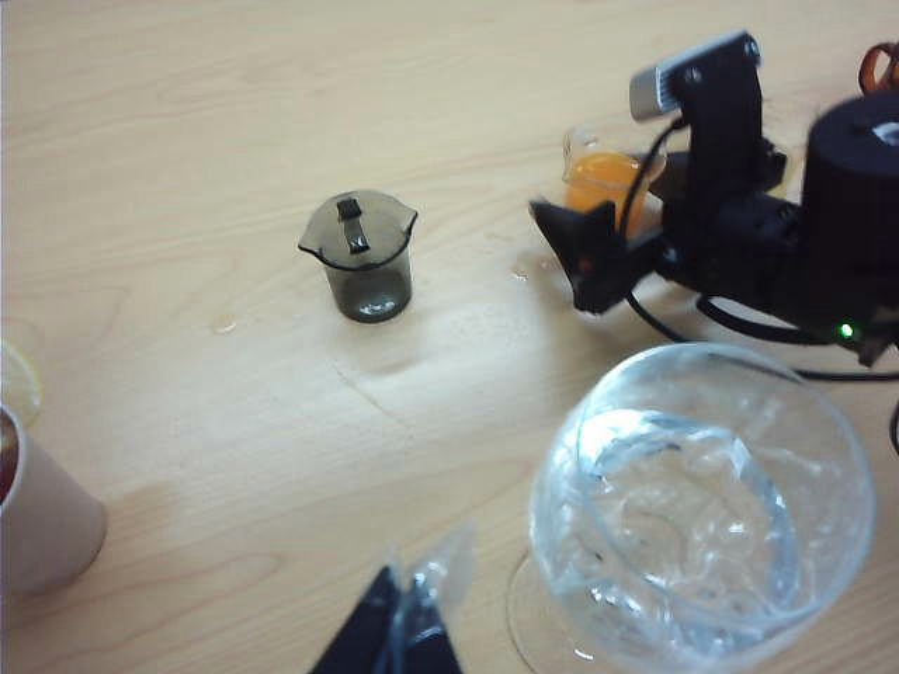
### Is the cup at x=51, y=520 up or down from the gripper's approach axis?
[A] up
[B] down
B

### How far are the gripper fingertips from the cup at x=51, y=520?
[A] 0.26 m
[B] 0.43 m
A

